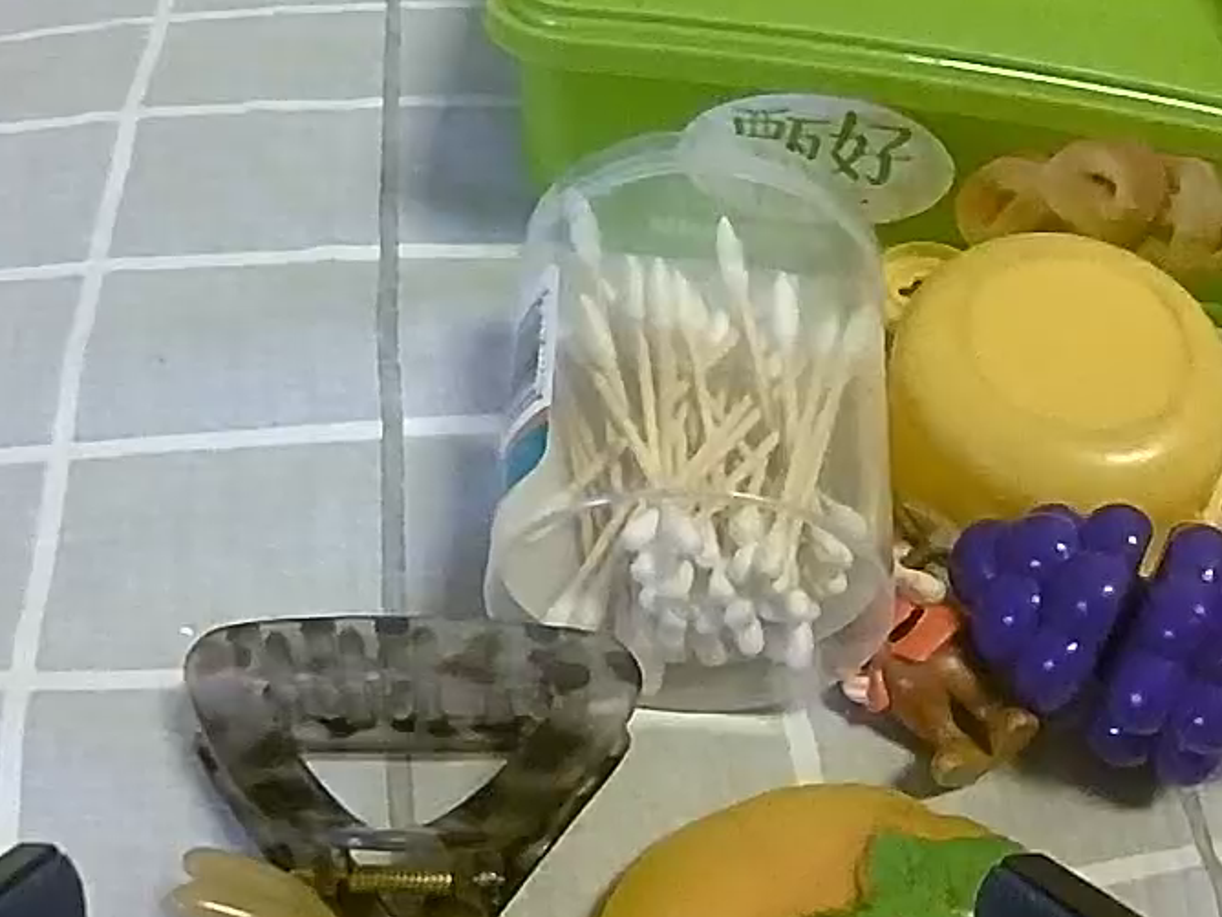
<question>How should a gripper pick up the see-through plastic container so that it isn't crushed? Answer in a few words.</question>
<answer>Grip its sides gently</answer>
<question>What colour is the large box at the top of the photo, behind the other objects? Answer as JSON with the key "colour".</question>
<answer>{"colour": "green"}</answer>
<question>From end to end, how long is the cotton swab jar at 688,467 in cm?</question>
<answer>10.9 cm</answer>
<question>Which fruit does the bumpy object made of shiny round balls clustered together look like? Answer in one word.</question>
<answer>Grapes</answer>
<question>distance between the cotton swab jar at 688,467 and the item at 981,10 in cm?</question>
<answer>25.0 cm</answer>
